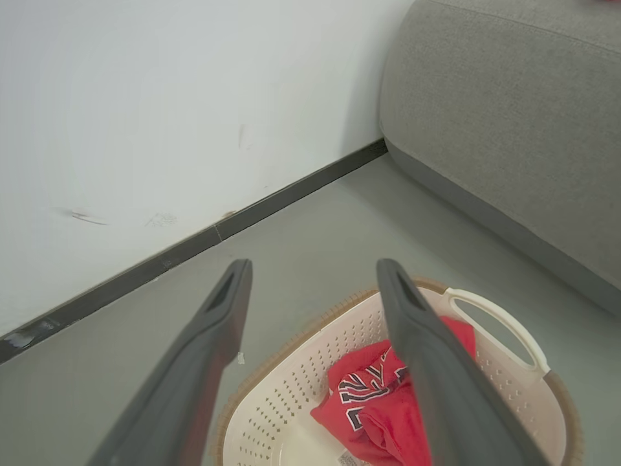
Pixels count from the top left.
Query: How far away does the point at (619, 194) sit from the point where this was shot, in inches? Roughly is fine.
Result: It's roughly 12 inches from the lens.
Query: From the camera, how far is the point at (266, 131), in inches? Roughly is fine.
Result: About 21 inches from the camera.
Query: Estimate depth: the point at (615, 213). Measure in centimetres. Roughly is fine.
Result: Looks like 32 centimetres.
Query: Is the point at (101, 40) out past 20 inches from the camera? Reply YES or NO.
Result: NO.
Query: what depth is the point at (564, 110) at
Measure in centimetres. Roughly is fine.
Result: I'd estimate 32 centimetres.
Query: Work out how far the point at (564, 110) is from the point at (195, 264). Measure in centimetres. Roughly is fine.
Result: Straight line: 59 centimetres.
